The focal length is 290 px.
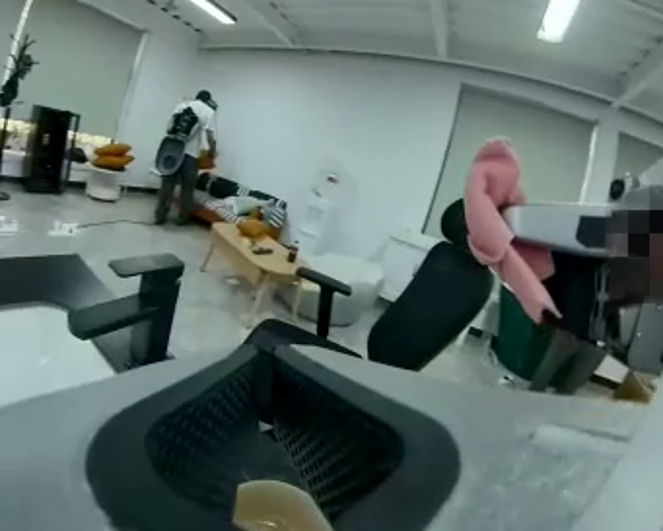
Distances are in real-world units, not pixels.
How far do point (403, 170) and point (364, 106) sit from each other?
927 mm

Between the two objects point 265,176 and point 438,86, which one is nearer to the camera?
point 438,86

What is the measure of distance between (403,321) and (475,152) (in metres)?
2.80

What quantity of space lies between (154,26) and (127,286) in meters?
4.02

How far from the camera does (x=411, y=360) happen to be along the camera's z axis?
2.656 feet

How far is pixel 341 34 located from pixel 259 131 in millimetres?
1723

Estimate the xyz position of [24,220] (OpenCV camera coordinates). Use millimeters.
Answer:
(-2743, -260, 1764)

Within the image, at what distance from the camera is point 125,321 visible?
305 mm

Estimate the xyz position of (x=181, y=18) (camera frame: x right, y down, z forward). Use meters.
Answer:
(-2.174, -3.749, 3.085)

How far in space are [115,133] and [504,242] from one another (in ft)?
16.20

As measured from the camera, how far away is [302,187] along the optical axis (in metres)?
3.68

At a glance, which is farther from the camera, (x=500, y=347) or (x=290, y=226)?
(x=290, y=226)

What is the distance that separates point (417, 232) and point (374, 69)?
2.04 m

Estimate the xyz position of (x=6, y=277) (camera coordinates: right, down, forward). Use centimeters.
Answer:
(-61.4, 6.2, 36.8)

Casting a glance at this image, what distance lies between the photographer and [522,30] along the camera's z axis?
1997 mm

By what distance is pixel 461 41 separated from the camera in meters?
2.53

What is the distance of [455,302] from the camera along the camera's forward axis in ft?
2.52

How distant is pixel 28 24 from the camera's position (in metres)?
1.54

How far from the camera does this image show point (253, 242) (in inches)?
87.77

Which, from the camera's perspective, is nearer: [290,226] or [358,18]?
[358,18]

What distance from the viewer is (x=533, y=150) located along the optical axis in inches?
110.77
